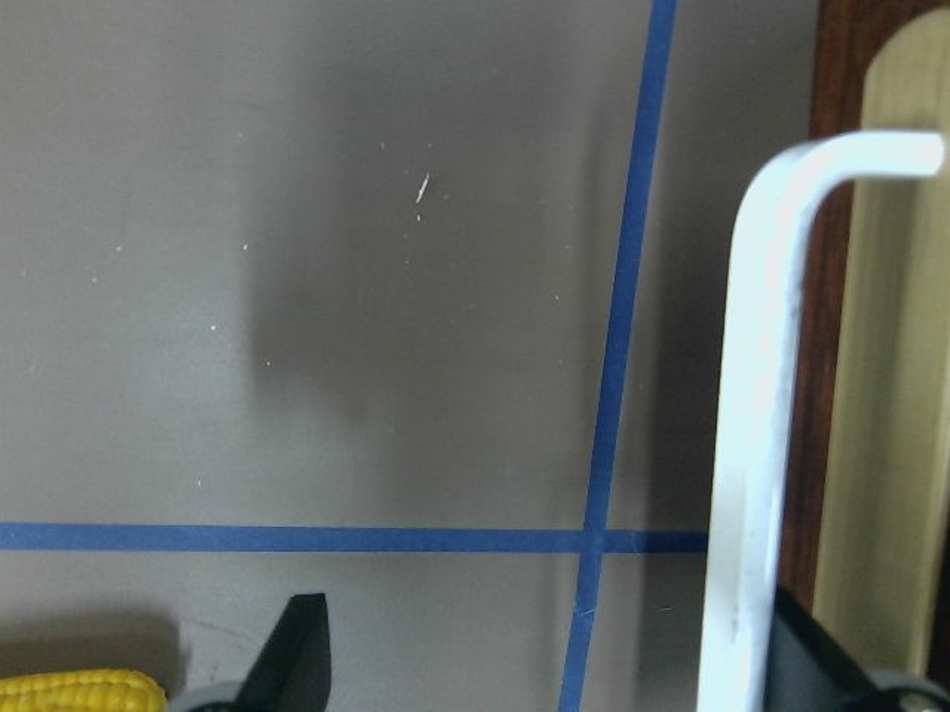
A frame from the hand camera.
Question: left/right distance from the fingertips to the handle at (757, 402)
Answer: right: 3.9 centimeters

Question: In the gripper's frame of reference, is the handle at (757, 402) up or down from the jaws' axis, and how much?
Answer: up: 5.3 centimeters

